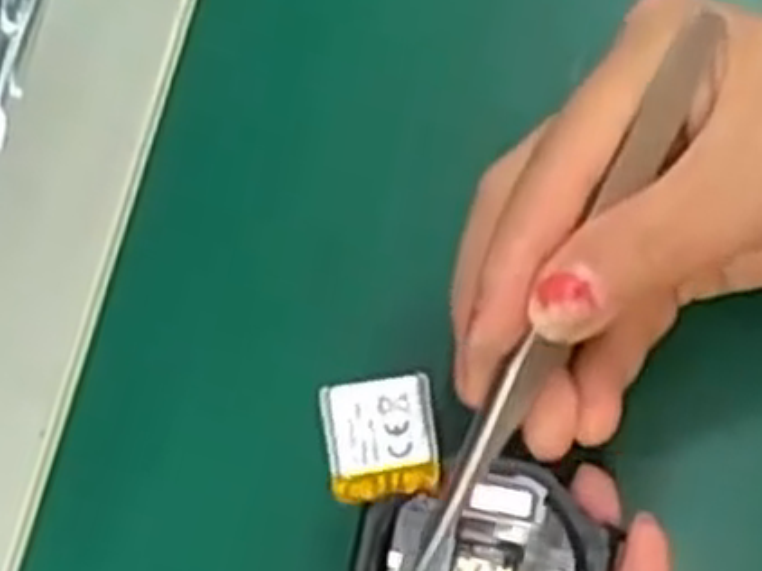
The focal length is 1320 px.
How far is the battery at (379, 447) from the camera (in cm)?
26.4
